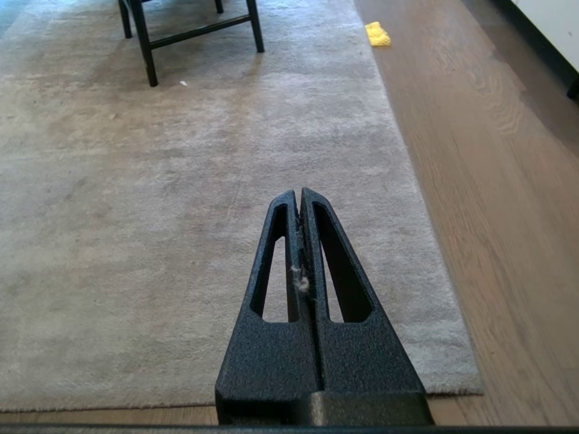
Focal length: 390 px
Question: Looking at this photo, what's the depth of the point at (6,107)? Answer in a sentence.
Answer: The distance between the camera and the point at (6,107) comes out to 120.5 cm.

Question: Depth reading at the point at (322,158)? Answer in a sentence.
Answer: The camera sees the point at (322,158) at a depth of 104.1 cm.

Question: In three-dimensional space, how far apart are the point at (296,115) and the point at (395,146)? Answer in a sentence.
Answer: In the real scene, the point at (296,115) and the point at (395,146) are separated by 29.7 cm, point to point.

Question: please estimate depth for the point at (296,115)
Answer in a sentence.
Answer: From the lens, the point at (296,115) is about 115.6 cm away.

